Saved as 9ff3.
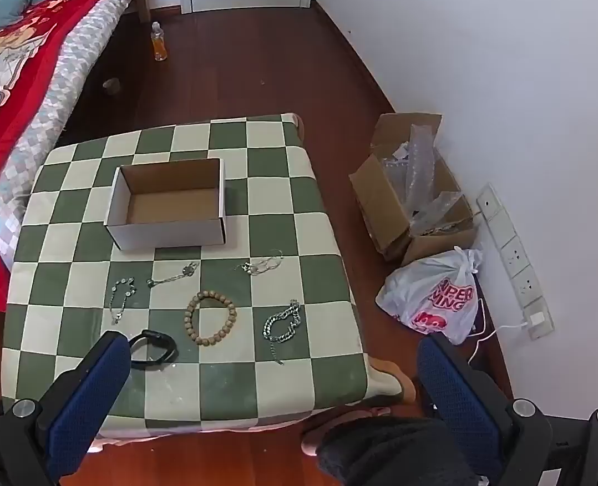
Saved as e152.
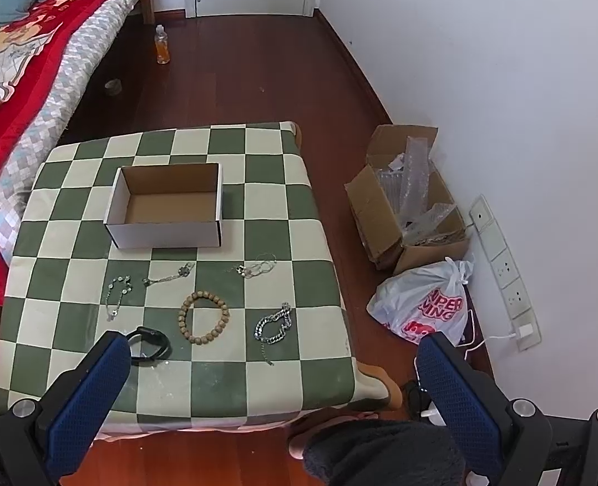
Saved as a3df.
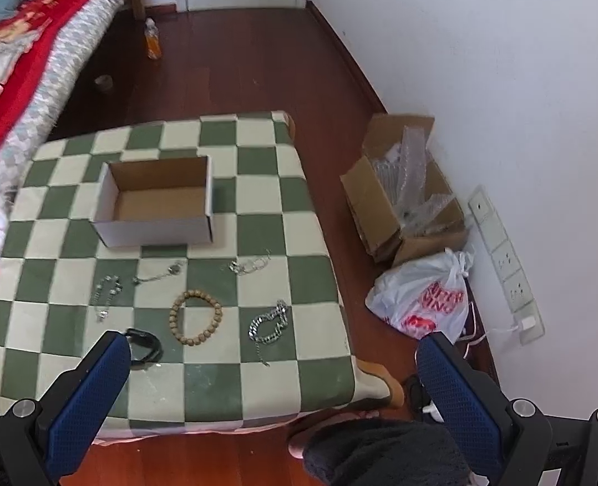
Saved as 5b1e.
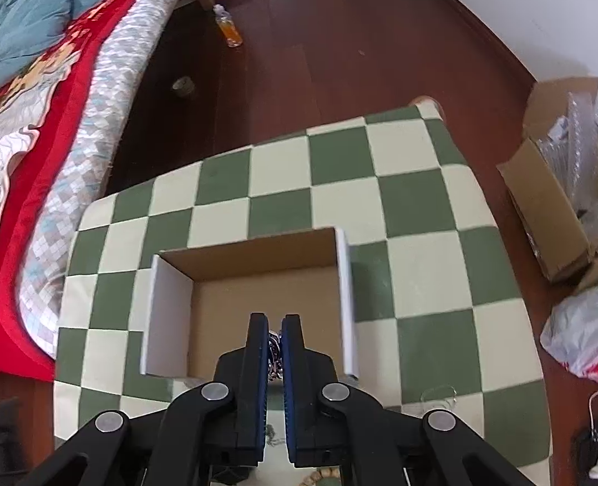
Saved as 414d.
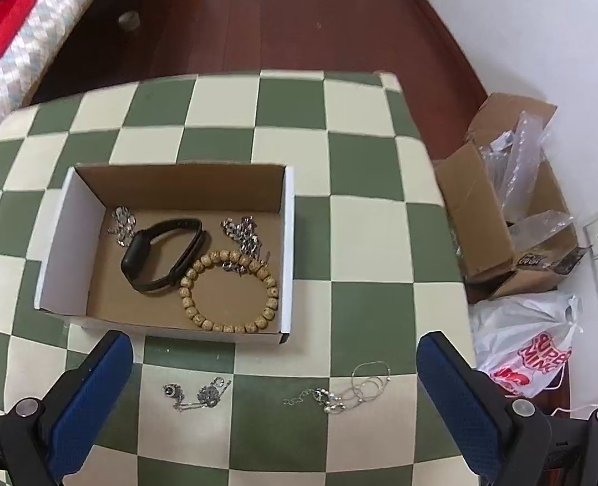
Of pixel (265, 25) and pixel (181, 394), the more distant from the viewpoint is pixel (265, 25).
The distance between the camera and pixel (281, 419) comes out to 23.2 cm.
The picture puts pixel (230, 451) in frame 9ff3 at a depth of 69.8 cm.
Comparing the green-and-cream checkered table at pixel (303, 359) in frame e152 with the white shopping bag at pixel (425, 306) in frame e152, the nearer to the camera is the green-and-cream checkered table.
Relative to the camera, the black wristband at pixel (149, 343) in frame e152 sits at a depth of 42.3 cm.
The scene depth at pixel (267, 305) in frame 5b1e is 32.4 cm.
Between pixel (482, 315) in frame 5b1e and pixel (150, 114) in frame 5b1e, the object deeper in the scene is pixel (150, 114) in frame 5b1e.
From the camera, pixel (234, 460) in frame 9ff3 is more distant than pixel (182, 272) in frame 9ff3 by 21.1 cm.
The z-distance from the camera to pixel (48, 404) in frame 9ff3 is 6.0 cm.
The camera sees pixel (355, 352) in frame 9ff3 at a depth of 44.5 cm.
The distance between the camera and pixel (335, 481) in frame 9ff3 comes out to 68.3 cm.
